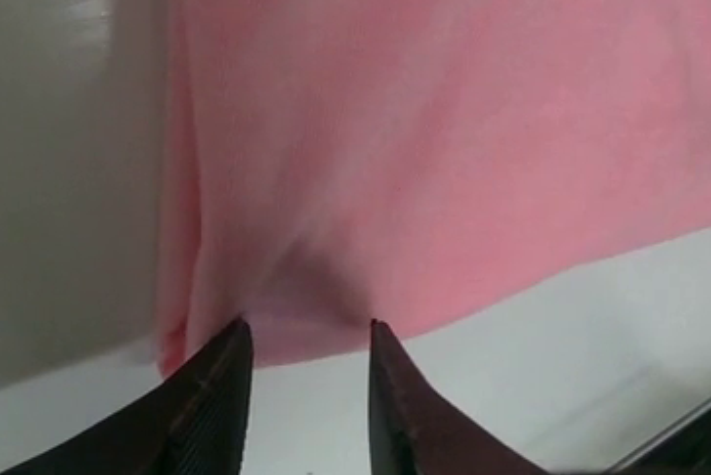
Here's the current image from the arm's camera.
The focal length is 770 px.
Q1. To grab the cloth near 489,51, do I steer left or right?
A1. right

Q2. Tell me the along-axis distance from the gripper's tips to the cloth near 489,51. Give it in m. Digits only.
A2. 0.041

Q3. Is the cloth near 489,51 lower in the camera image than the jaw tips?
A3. no

